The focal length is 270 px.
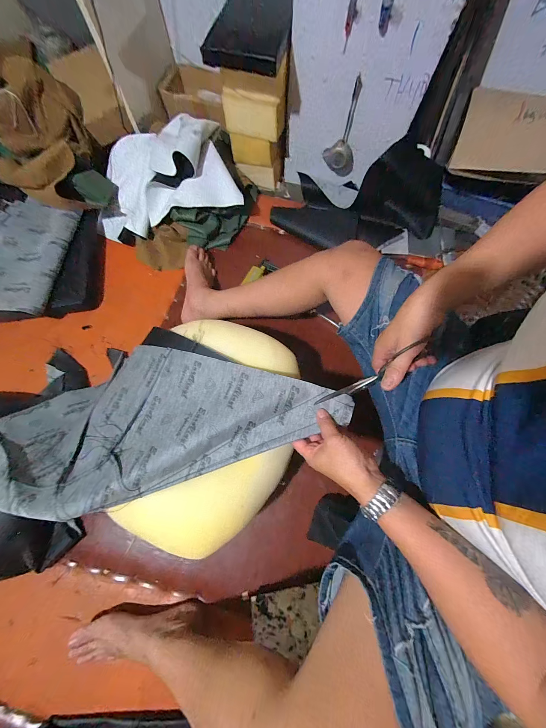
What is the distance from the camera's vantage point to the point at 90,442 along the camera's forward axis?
474 millimetres

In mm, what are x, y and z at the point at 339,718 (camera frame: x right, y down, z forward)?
(65, 344, 258)

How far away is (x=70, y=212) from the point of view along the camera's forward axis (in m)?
0.730

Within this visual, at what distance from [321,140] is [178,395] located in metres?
0.804

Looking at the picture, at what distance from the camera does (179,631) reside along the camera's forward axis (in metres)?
0.489

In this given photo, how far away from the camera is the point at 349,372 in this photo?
2.320ft

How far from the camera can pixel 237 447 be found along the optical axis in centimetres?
45.2

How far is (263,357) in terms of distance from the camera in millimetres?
540

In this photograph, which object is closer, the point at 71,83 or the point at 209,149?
the point at 209,149

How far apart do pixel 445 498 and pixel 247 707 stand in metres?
0.339

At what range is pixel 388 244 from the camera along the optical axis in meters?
0.785

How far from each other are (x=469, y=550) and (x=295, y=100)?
3.200 feet

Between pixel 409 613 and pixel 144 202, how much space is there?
99.6 cm

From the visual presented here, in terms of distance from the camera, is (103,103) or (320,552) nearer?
(320,552)

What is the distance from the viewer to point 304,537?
60.9 centimetres

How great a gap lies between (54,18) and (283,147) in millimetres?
805

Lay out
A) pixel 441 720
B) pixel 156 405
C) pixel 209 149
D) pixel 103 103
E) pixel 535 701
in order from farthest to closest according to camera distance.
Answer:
pixel 103 103
pixel 209 149
pixel 156 405
pixel 441 720
pixel 535 701

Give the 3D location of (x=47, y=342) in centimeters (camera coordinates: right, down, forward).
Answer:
(-61.1, -5.7, 72.0)

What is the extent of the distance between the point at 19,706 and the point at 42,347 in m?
0.742

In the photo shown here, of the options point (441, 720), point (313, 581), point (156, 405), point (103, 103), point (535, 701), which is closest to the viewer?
point (535, 701)

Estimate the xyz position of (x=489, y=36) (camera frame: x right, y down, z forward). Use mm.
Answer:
(484, -733, 594)

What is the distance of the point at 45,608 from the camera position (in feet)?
1.800

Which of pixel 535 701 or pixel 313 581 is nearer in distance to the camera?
pixel 535 701
